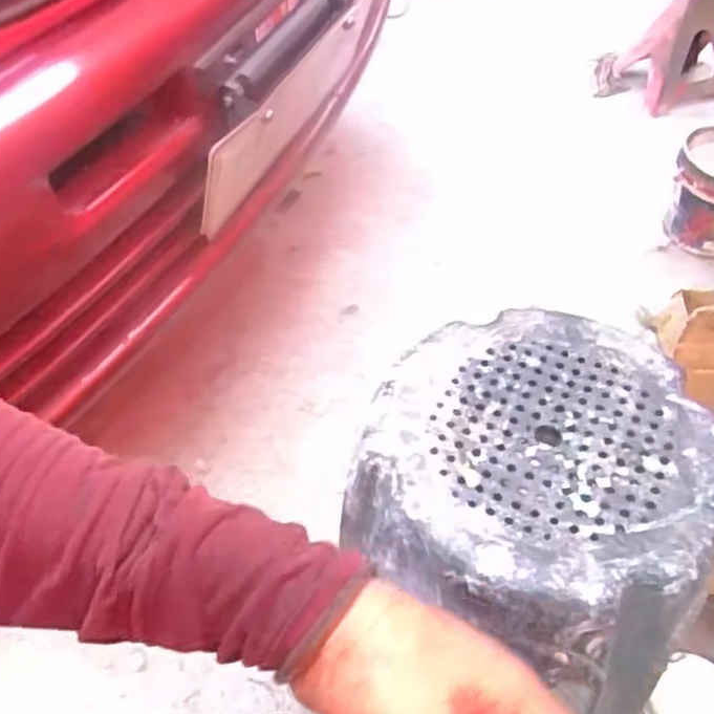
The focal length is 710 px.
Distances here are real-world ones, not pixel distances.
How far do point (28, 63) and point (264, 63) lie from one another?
27.1 cm

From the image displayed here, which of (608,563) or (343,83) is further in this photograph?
(343,83)

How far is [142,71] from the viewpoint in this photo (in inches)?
25.83

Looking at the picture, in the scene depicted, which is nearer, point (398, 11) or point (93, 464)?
point (93, 464)

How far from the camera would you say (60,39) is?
23.33 inches

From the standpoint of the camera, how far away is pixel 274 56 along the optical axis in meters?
0.788

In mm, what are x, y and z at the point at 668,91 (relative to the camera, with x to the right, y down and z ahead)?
(766, -652, 1682)

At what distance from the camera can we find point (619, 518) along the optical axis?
1.775 feet

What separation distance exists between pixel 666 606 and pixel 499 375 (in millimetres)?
232

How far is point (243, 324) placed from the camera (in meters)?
1.304

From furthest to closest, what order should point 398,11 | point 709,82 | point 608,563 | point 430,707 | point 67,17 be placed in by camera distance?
point 398,11 > point 709,82 > point 67,17 > point 608,563 > point 430,707

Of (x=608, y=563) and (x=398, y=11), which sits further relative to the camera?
(x=398, y=11)

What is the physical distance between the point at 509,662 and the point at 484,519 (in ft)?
0.843

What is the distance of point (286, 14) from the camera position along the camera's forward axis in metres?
0.803

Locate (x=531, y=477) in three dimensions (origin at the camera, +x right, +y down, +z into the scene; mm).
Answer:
(142, 98, 571)

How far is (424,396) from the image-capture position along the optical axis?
0.623 metres

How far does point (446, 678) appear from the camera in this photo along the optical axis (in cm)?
27.3

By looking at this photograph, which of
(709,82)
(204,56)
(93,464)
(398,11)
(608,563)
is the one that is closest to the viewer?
(93,464)

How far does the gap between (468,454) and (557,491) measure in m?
0.077

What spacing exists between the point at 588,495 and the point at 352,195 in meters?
1.083

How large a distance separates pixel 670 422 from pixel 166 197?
531 millimetres

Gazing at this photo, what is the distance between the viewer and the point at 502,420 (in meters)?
0.612

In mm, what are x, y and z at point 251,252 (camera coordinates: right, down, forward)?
(-203, -203, 1374)
